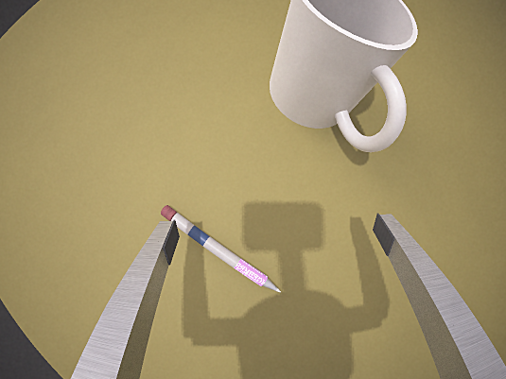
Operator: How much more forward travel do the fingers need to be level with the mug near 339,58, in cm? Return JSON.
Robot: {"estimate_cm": 3.0}
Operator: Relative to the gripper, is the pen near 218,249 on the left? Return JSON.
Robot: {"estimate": true}
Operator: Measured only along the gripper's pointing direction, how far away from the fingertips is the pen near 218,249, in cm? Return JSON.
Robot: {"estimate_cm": 2.5}
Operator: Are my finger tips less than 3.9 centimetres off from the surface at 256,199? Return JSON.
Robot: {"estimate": false}
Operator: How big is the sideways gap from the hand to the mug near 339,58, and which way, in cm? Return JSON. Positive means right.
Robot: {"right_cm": 3.0}
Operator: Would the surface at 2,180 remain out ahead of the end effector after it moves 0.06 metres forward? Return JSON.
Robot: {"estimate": false}
